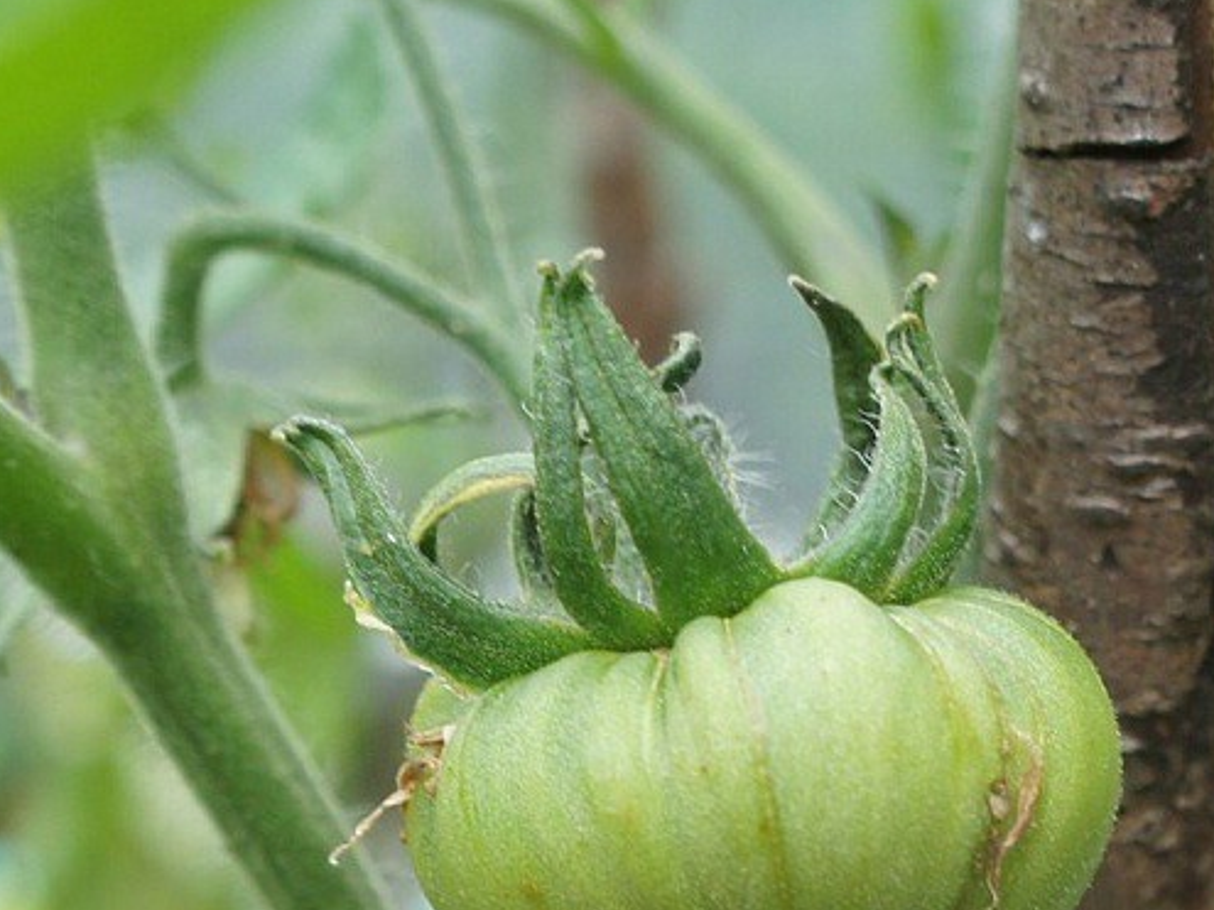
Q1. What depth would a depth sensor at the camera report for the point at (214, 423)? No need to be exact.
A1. 284 mm

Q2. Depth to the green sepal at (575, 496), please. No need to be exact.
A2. 215 mm

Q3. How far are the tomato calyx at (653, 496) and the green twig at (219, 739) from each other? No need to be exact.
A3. 60 mm

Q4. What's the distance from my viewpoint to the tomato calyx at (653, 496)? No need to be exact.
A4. 214 mm

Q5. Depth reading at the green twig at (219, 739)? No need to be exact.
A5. 260 mm

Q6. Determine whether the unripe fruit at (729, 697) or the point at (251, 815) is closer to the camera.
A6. the unripe fruit at (729, 697)

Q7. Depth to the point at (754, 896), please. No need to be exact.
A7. 209 mm

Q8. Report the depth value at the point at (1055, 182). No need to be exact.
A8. 244 mm

